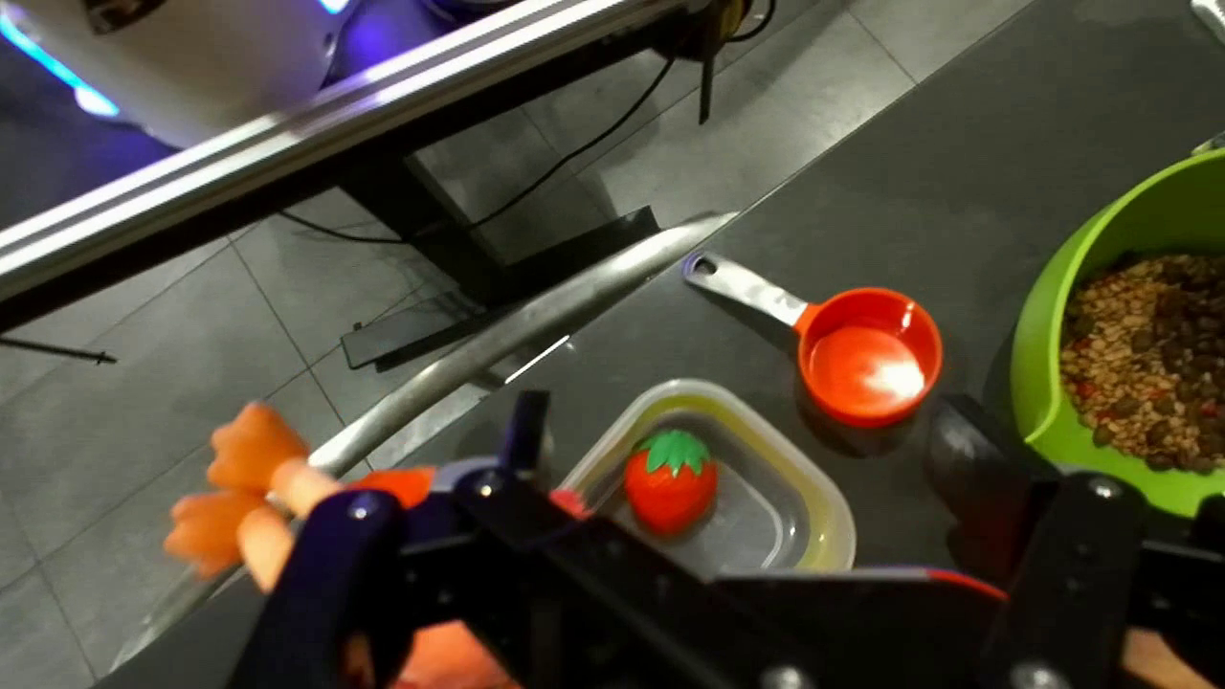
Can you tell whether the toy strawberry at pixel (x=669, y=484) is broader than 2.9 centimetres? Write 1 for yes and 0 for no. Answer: 1
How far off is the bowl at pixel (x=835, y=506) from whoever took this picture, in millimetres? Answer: 285 millimetres
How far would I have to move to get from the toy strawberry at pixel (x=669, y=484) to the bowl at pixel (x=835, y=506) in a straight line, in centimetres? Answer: 7.1 centimetres
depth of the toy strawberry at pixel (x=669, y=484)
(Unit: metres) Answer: 0.314 metres
